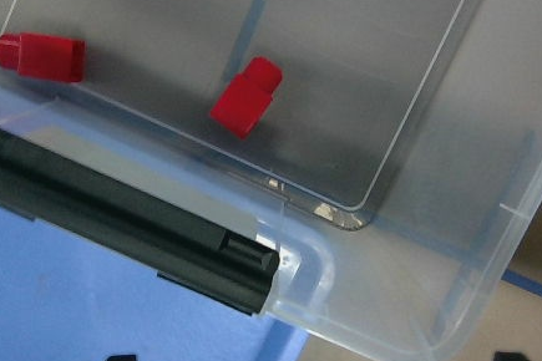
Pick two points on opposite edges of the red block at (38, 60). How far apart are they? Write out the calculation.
Actual size: about 3.0 cm
Edges: (36, 77), (42, 35)
Size in the image = sqrt((42 - 36)^2 + (77 - 35)^2) = 42 px
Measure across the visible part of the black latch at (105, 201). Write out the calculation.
Actual size: about 3.1 cm
Edges: (90, 238), (115, 180)
Size in the image = sqrt((115 - 90)^2 + (238 - 180)^2) = 63 px
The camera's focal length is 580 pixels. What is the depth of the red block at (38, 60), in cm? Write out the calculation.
Depth = focal length * actual size / size in the image = 580 * 3.0 / 42 = 41.4 cm
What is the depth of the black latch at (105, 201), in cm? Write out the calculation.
Depth = focal length * actual size / size in the image = 580 * 3.1 / 63 = 28.5 cm
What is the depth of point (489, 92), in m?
0.451
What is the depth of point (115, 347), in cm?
47.5
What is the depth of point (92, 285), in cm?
46.7
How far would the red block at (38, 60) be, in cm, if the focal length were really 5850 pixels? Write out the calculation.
Depth = focal length * actual size / size in the image = 5850 * 3.0 / 42 = 417.9 cm
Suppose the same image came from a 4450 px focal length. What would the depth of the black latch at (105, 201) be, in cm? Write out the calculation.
Depth = focal length * actual size / size in the image = 4450 * 3.1 / 63 = 219.0 cm
